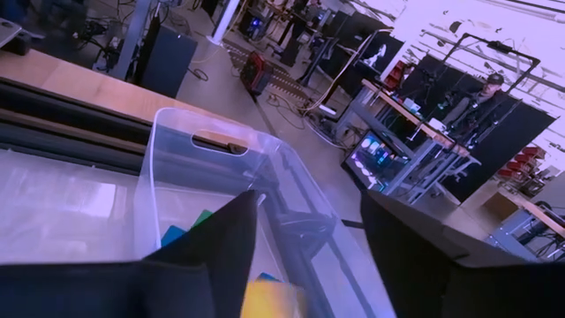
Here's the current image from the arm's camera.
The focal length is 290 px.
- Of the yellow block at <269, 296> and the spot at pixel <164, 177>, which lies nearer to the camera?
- the yellow block at <269, 296>
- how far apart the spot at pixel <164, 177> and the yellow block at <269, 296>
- about 0.15 meters
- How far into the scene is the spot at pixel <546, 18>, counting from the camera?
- about 3.43 meters
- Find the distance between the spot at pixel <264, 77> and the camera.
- about 3.32 meters
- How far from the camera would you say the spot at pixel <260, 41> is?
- about 4.52 meters
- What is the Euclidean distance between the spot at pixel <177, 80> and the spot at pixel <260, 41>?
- about 2.96 meters
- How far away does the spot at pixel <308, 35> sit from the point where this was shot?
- about 4.27 meters
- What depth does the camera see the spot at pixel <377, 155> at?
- about 2.89 meters
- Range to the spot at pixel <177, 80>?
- about 1.92 meters
